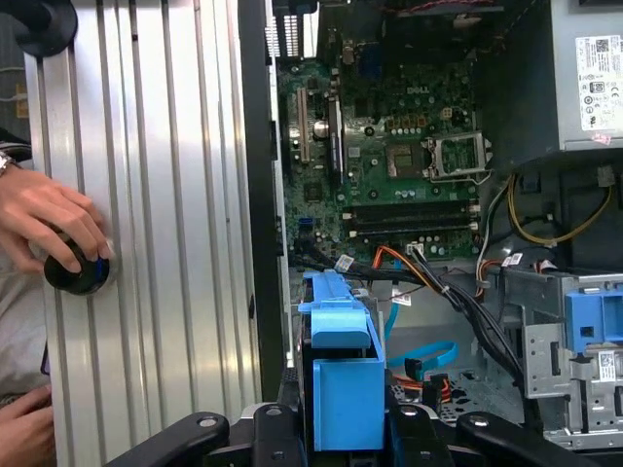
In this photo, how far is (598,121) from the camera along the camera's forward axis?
1.042 feet

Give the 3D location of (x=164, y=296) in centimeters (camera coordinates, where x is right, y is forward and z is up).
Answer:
(-18.0, 47.7, -7.2)

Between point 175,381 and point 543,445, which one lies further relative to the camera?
point 175,381

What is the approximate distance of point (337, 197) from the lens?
458 millimetres

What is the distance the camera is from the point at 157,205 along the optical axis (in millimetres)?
477

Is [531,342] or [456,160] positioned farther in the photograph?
[456,160]

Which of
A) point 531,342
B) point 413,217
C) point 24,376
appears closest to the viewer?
point 531,342

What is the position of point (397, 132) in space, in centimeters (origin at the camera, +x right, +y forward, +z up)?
(10.3, 45.1, 12.3)

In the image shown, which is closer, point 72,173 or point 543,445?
point 543,445

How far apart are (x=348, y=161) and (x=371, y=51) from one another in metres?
0.12

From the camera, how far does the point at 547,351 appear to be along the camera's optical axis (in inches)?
12.40

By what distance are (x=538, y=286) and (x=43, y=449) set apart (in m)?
0.71

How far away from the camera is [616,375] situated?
1.044 ft

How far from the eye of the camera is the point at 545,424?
0.34m

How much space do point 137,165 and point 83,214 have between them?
3.59 inches

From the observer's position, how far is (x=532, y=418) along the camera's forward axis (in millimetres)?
335

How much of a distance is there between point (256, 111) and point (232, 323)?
0.28m

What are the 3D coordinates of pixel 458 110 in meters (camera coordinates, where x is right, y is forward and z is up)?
(0.177, 0.458, 0.152)

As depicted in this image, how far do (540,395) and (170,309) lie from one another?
1.310ft

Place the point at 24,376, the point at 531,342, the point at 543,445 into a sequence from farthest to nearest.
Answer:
the point at 24,376 > the point at 531,342 > the point at 543,445

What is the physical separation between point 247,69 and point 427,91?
0.820 ft

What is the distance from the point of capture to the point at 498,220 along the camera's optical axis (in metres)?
0.47

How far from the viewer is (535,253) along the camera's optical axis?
0.44 meters
